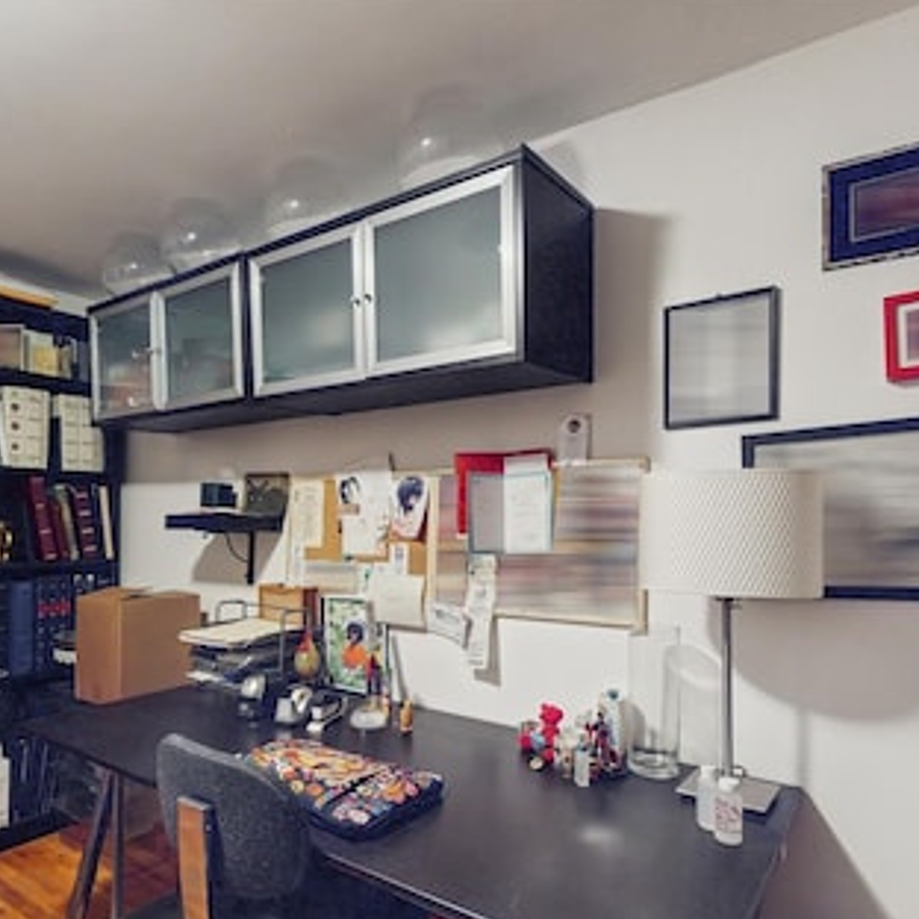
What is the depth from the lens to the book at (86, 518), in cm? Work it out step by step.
Opposite edges: (79, 486), (92, 559)
Physical size across the line of sight ≈ 31.8 cm
Size in the image = √((92 − 79)² + (559 − 486)²) = 74 px
Focal length ≈ 700 px
Depth = focal length × physical size / size in the image = 700 × 31.8 / 74 = 300.8 cm
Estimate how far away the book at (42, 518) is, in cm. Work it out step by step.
Opposite edges: (37, 475), (50, 562)
Physical size across the line of sight ≈ 35.5 cm
Size in the image = √((50 − 37)² + (562 − 475)²) = 88 px
Depth = focal length × physical size / size in the image = 700 × 35.5 / 88 = 282.4 cm
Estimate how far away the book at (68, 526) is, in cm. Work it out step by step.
Opposite edges: (60, 483), (72, 560)
Physical size across the line of sight ≈ 32.6 cm
Size in the image = √((72 − 60)² + (560 − 483)²) = 78 px
Depth = focal length × physical size / size in the image = 700 × 32.6 / 78 = 292.6 cm
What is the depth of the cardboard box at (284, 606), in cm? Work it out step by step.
Opposite edges: (256, 606), (318, 606)
Physical size across the line of sight ≈ 20.9 cm
Size in the image = 318 − 256 = 62 px
Depth = focal length × physical size / size in the image = 700 × 20.9 / 62 = 236.0 cm
